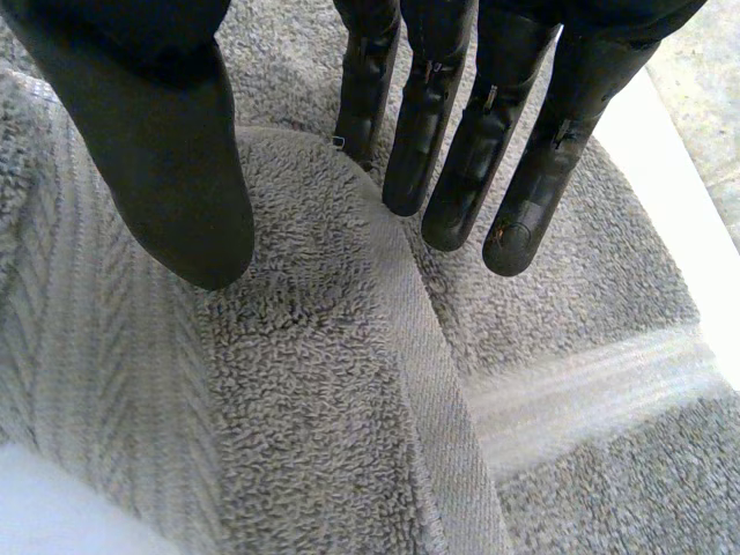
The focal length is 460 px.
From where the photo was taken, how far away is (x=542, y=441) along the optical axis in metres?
0.16

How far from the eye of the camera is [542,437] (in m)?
0.17

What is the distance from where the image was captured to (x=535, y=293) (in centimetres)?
19.4

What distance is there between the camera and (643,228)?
0.25 metres

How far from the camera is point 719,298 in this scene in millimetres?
427

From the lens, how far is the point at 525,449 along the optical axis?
0.524 ft

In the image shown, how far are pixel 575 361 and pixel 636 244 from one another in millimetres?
92

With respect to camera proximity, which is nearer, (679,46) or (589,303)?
(589,303)

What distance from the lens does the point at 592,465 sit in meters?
0.17

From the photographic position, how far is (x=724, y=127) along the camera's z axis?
52.1cm

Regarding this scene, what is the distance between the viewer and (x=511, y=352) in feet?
0.57

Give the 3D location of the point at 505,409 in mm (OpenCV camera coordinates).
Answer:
(50, 49, 163)

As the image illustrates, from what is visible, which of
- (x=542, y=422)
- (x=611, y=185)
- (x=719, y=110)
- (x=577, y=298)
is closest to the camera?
(x=542, y=422)

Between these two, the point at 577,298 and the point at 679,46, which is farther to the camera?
the point at 679,46

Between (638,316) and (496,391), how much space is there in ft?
0.33

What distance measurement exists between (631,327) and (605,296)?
18 millimetres

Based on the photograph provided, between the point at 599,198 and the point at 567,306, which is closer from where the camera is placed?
the point at 567,306

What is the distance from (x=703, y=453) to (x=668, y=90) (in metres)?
0.55

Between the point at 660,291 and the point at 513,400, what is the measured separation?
0.12 m

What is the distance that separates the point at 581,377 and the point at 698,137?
0.52m

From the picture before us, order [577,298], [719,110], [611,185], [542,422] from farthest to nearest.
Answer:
1. [719,110]
2. [611,185]
3. [577,298]
4. [542,422]

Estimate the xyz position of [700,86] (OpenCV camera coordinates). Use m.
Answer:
(0.401, -0.225, 0.542)

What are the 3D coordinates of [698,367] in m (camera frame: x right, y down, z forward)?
(0.156, 0.044, 0.212)
